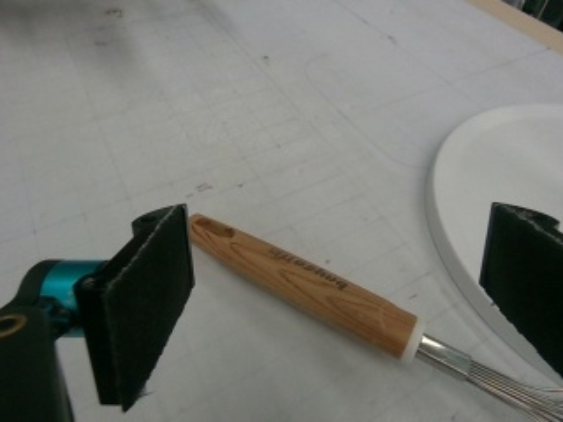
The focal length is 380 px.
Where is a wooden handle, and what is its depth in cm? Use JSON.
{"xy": [314, 289], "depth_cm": 15.9}
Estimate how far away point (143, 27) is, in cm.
33.0
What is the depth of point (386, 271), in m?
0.19
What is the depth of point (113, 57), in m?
0.30
